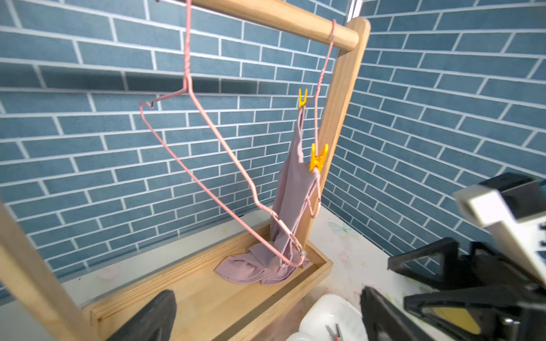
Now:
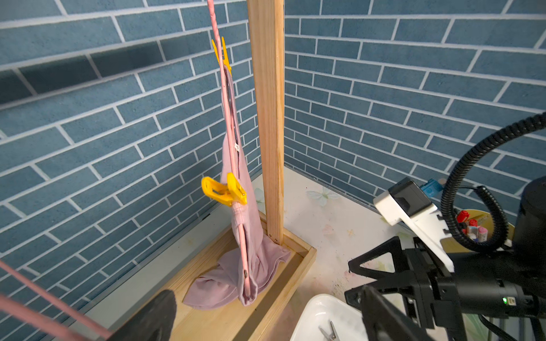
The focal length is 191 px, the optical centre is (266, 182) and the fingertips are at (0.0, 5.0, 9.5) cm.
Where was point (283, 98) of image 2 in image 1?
[339, 132]
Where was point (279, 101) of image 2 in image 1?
[336, 134]
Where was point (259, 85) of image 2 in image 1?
[325, 121]
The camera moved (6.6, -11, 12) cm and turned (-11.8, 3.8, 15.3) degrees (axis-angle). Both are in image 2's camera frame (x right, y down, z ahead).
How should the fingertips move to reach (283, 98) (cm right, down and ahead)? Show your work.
Same point in image 1: (339, 132)
Lens distortion: small
With the camera's turn undone = (339, 132) rotated by (11.8, -3.8, -15.3) degrees = (309, 71)
Disparity in y = 71 - 98 = -27 px
Pixels from centre = 71 - 182 = -111 px
Depth = (focal length * move down - pixels from centre * move ahead) / disparity = (191 * (-11) - (-111) * 12) / (-27) = (-2101 - (-1332)) / (-27) = -769 / (-27) = 28.5 cm
Right of the camera ~ 2.4 cm
Down from the camera ~ -11.8 cm
Offset = (right, down, depth) - fingertips = (2.4, -11.8, 28.5) - (0.0, 5.0, 9.5) = (2.4, -16.8, 19.0) cm
Between the fingers? no
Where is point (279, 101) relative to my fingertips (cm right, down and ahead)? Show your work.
Same point in image 1: (336, 134)
Lens distortion: small
With the camera's turn undone = (336, 134) rotated by (11.8, -3.8, -15.3) degrees = (306, 74)
Disparity in x = 306 - 279 = 27 px
Pixels from centre = 306 - 266 = 40 px
Depth = (focal length * move right - pixels from centre * move ahead) / disparity = (191 * 6.6 - 40 * 12) / 27 = (1260.6 - 480) / 27 = 780.6 / 27 = 28.9 cm
Right of the camera ~ 1.8 cm
Down from the camera ~ -11.6 cm
Offset = (right, down, depth) - fingertips = (1.8, -11.6, 28.9) - (0.0, 5.0, 9.5) = (1.8, -16.6, 19.4) cm
Between the fingers? no
